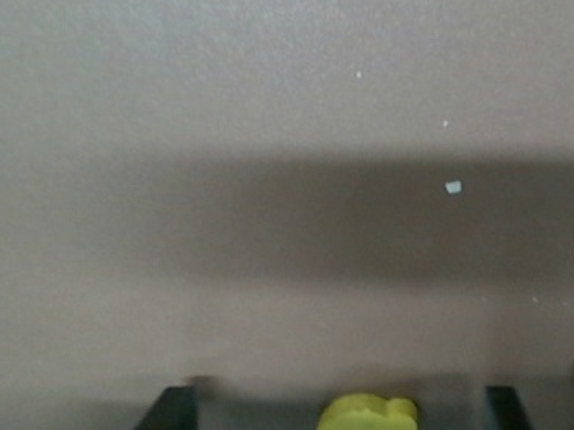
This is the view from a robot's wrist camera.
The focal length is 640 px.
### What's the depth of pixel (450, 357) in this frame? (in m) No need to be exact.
0.16 meters.

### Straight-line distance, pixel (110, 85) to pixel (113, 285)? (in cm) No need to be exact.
5 centimeters.

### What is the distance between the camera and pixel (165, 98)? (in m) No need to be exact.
0.15 meters.

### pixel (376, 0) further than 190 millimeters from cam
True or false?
False.

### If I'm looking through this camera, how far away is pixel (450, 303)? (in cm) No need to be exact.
15 centimeters.

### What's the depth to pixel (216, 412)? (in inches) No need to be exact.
7 inches.

